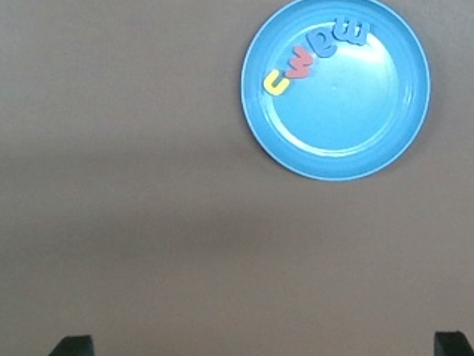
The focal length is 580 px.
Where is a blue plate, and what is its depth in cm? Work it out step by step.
Location: (336, 76)
Edge pixels: (242, 86), (430, 86)
Apparent span = 430 − 242 = 188 px
Actual span ≈ 19.6 cm
Distance from the camera = focal length × actual span ÷ apparent span = 580 × 19.6 ÷ 188 = 60.5 cm
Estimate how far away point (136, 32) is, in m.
0.622
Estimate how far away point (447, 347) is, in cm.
13.8
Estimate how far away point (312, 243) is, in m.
0.645
